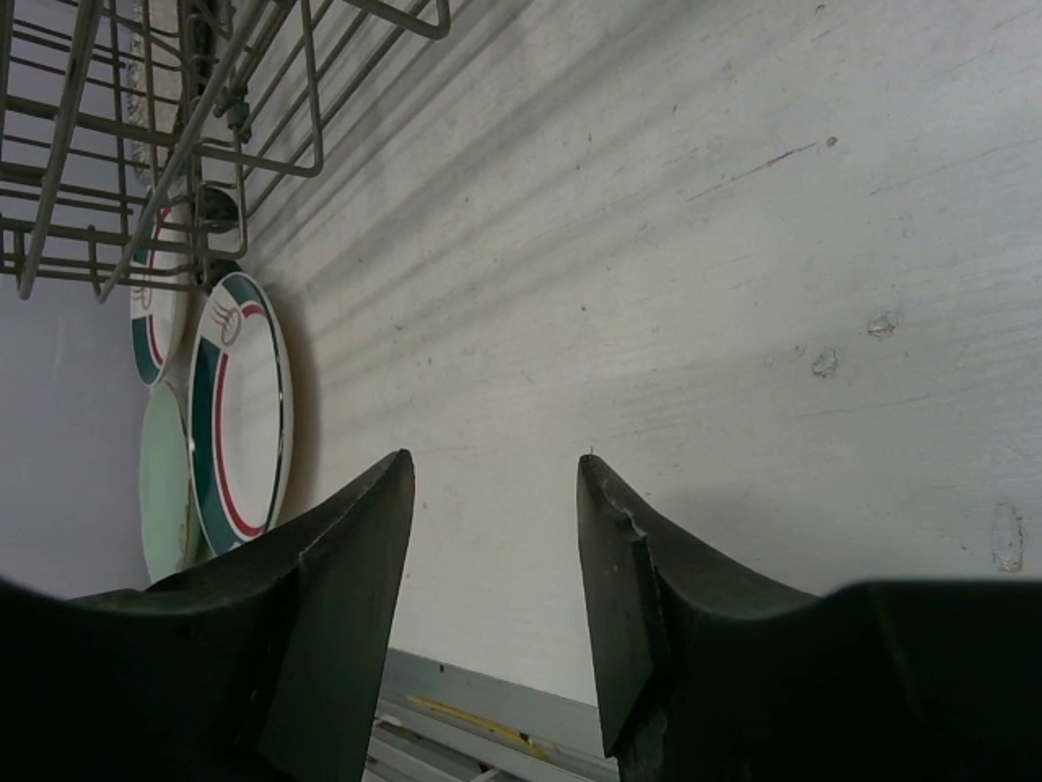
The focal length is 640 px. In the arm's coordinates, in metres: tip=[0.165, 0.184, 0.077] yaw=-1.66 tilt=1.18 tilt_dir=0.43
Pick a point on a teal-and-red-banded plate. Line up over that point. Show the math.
Teal-and-red-banded plate: at (240, 391)
Going straight down, the gripper lands at: (669, 462)
Error right in the picture: about -0.379 m
Error up in the picture: about 0.034 m
Picture right, in the arm's axes = (cos(yaw), sin(yaw)) = (cos(-1.66), sin(-1.66)) = (-0.089, -0.996)
Picture up, in the arm's axes = (-sin(yaw), cos(yaw)) = (0.996, -0.089)
Move = error right * picture right + error up * picture up = -0.379 * (-0.089, -0.996) + 0.034 * (0.996, -0.089) = (0.068, 0.374) m
Goal = tip + move = (0.165, 0.184) + (0.068, 0.374) = (0.233, 0.558) m
Distance to move = sqrt(0.068^2 + 0.374^2) = 0.380 m
Lined up before the move (within 0.02 m)? 0.380 >= 0.02, so no
